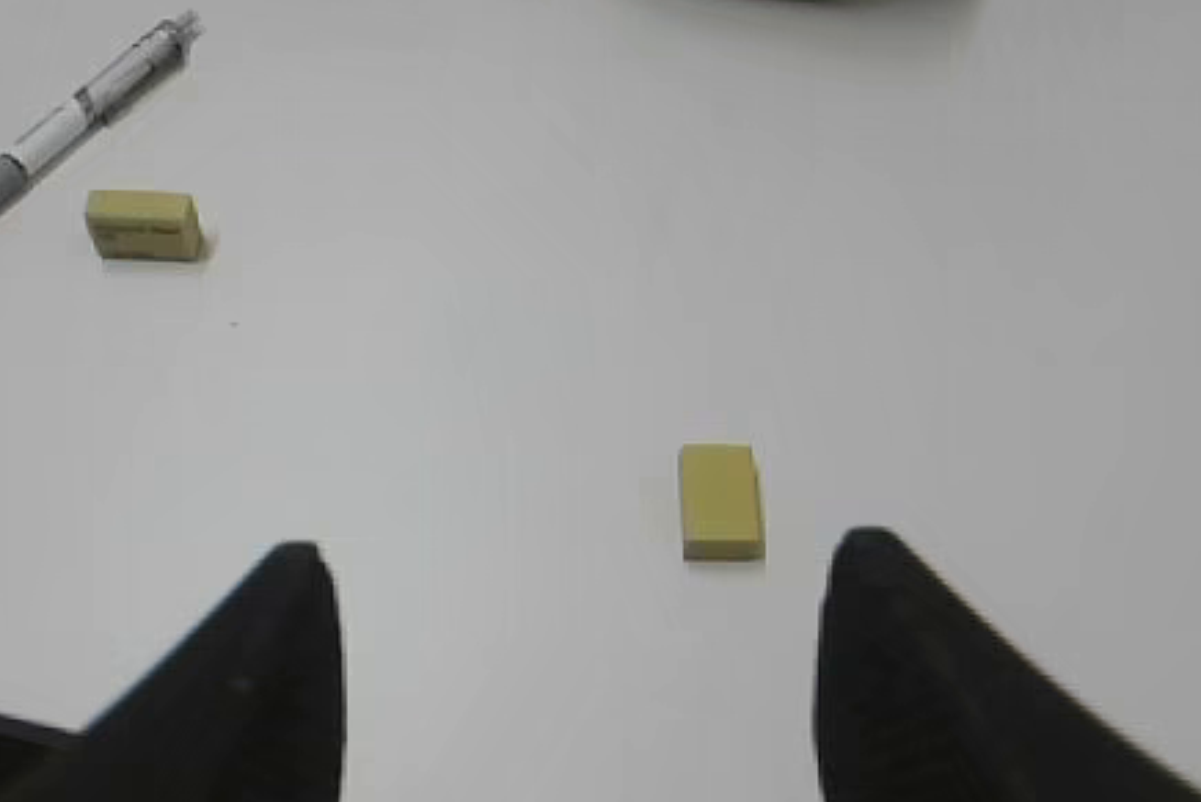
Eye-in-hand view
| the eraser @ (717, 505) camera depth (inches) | 15 |
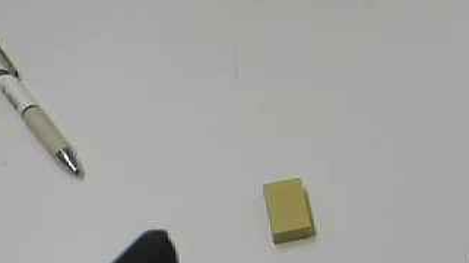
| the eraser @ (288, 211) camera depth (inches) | 15 |
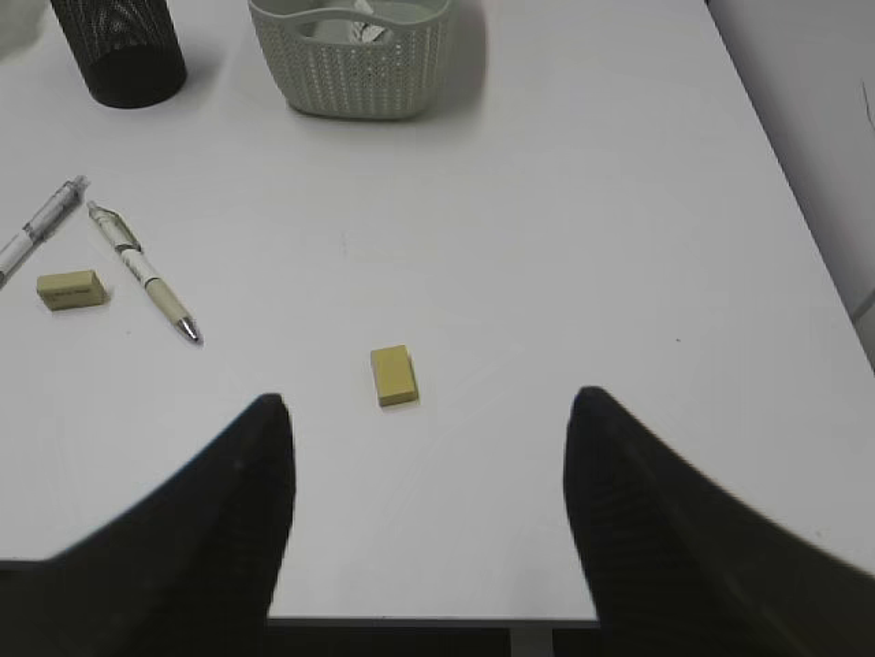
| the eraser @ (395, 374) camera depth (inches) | 15 |
